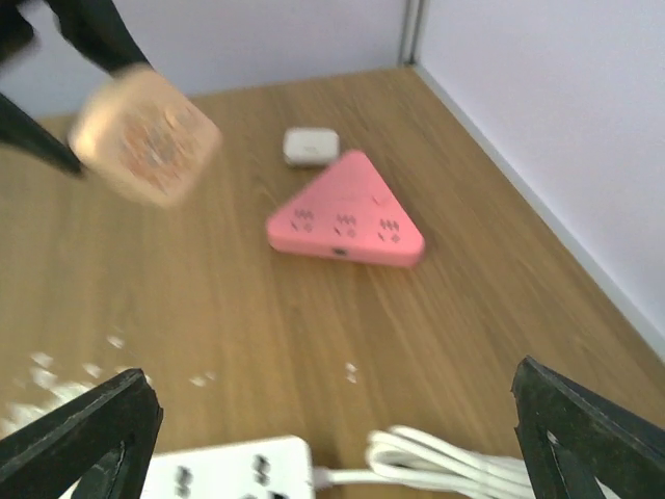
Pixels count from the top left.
### Moving left or right — which one takes the gripper away from the pink adapter?
Left

### For avoiding the cream cube socket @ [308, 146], which lateral direction is correct for the gripper?
Right

### Picture the gripper moving 89 cm forward the way it points: would its fingertips end up short of the cream cube socket? Yes or no?
No

